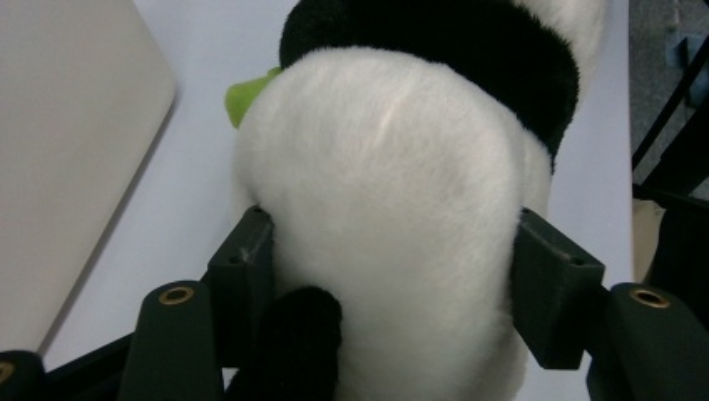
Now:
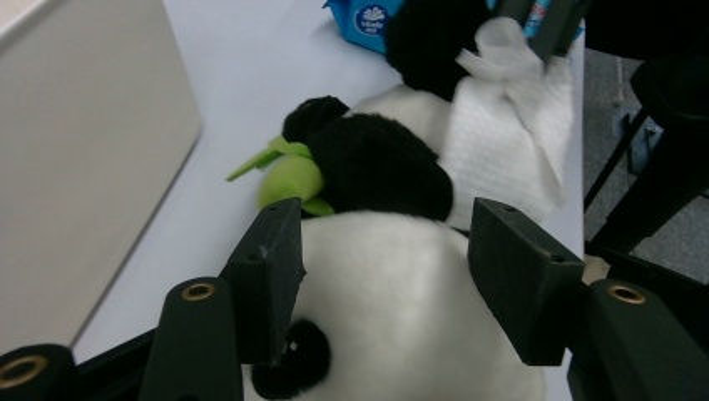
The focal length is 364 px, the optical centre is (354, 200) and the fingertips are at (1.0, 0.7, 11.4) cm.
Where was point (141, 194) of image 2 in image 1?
[109, 167]
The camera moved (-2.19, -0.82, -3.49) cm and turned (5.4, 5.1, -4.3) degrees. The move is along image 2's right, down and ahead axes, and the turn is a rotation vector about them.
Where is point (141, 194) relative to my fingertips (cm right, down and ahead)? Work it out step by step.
In image 1: (109, 167)
Lens distortion: small
Corrected for the turn = (109, 167) rotated by (-5.4, -5.1, 4.3) degrees = (63, 180)
Parallax in x = 63 − 141 = -78 px
Pixels from centre = 63 − 354 = -291 px
Depth = (focal length × move right − pixels from centre × move ahead) ÷ parallax = (364 × (-2.19) − (-291) × (-3.49)) ÷ (-78) = (-797.16 − 1015.59) ÷ (-78) = -1812.75 ÷ (-78) = 23.2 cm
Right of the camera ≈ -13.7 cm
Down from the camera ≈ -0.4 cm
Offset = (right, down, depth) − fingertips = (-13.7, -0.4, 23.2) − (1.0, 0.7, 11.4) = (-14.7, -1.1, 11.8) cm
Between the fingers? no
